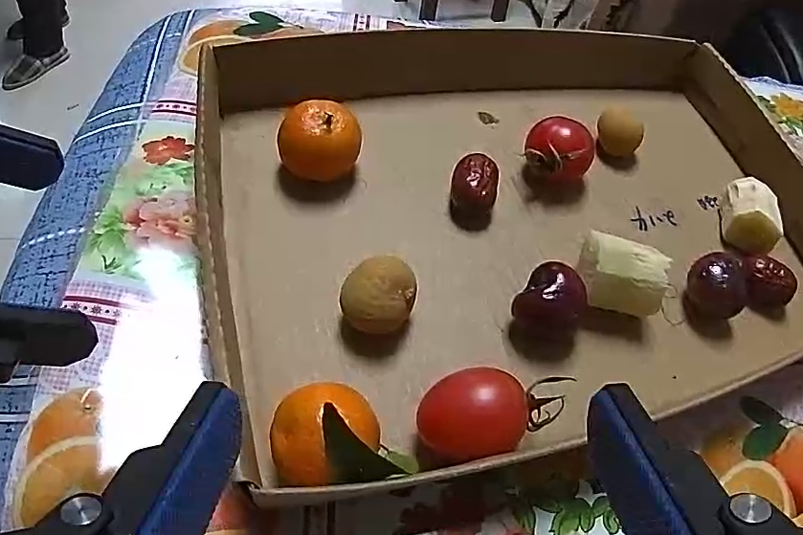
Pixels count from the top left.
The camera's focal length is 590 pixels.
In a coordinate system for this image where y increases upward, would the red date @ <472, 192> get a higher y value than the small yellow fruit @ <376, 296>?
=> yes
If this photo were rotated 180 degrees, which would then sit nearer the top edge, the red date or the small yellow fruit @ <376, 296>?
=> the small yellow fruit
